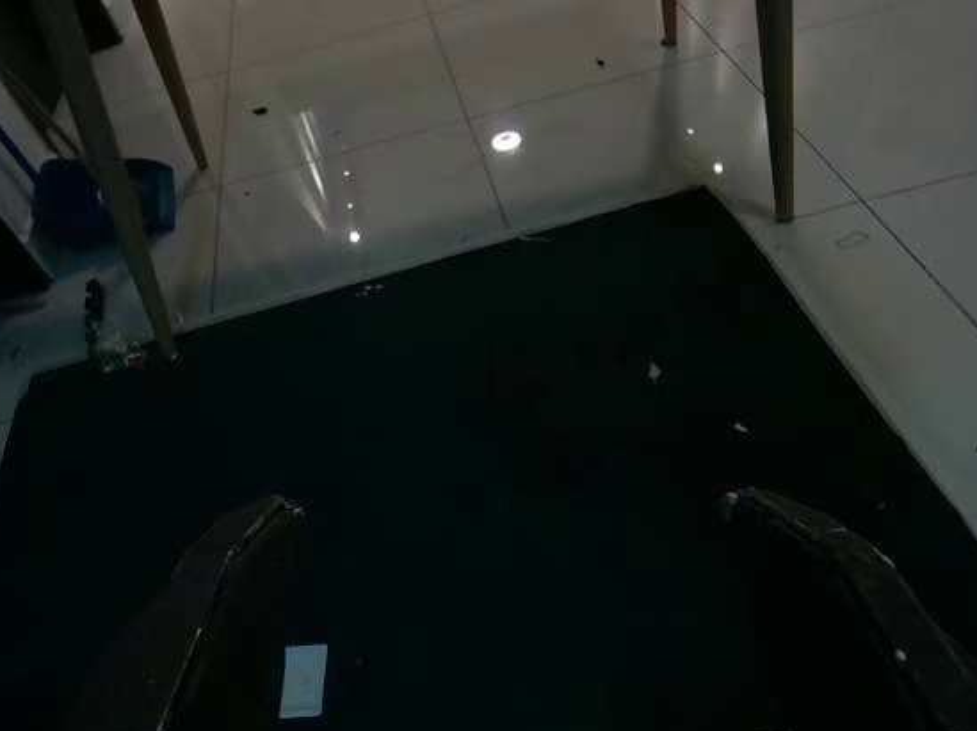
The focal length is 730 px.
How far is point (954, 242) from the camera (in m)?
1.07
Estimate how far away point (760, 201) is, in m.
1.20
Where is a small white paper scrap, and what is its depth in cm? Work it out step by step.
Location: (303, 685)
Opposite edges: (300, 717), (307, 646)
Span in the image = sqrt((307 - 300)^2 + (717 - 646)^2) = 71 px
Actual span ≈ 8.0 cm
Distance from the camera = focal length * actual span / span in the image = 730 * 8.0 / 71 = 82.3 cm
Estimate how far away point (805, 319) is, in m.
1.03
